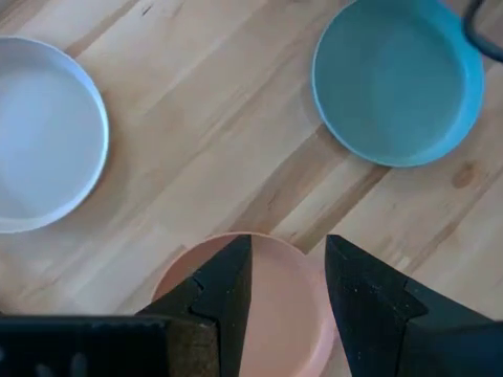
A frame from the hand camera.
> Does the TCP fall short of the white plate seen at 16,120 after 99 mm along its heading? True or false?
True
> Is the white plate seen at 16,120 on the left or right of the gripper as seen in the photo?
left
